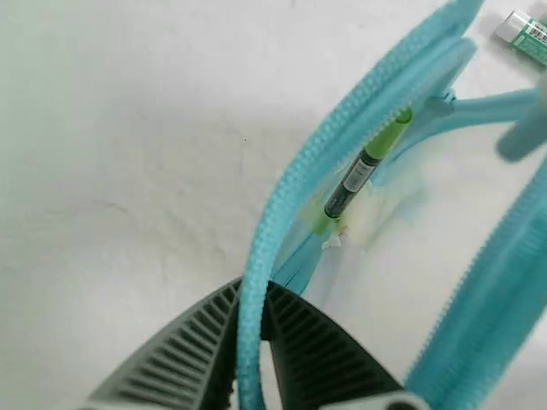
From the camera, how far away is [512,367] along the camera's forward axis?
0.28m

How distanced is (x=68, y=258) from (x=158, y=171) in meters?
0.09

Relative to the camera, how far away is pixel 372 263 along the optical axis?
0.29 m

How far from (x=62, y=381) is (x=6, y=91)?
22.6 cm

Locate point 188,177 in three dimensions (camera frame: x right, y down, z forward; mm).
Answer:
(-64, -21, 298)

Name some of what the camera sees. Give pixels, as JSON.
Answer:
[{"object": "green pen", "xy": [361, 168]}, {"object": "pouch", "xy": [344, 113]}]

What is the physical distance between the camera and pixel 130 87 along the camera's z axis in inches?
12.08

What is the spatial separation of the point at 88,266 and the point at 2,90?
156 mm

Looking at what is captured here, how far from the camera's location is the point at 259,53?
303 millimetres

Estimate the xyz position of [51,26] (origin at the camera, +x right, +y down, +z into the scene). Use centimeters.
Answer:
(-17.5, -14.1, 31.5)

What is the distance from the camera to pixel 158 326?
0.949ft

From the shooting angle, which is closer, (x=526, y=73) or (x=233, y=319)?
(x=233, y=319)

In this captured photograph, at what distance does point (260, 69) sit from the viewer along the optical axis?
302 mm

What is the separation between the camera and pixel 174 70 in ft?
1.00

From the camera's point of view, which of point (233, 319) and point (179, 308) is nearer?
point (233, 319)

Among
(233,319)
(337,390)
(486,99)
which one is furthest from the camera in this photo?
(486,99)

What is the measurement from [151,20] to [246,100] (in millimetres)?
99

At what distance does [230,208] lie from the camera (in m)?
0.29
